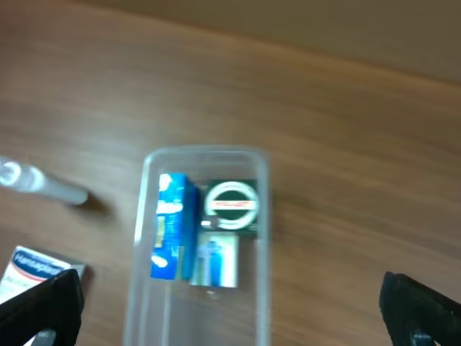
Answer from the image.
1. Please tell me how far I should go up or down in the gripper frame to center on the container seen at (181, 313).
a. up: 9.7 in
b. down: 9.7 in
b. down: 9.7 in
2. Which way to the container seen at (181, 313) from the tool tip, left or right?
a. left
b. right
a. left
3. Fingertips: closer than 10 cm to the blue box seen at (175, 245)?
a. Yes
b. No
b. No
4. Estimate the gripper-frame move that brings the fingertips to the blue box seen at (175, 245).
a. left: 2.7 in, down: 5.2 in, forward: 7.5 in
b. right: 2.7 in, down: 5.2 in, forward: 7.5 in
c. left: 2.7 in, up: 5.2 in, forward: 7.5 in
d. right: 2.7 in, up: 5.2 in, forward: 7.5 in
a. left: 2.7 in, down: 5.2 in, forward: 7.5 in
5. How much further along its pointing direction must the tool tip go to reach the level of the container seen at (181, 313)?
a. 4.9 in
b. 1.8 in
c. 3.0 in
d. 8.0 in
d. 8.0 in
